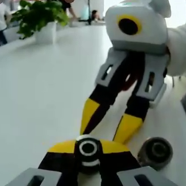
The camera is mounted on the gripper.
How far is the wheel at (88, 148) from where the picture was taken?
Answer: 12.0 cm
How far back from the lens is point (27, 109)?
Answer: 19.0 cm
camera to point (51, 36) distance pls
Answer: 63.1 cm
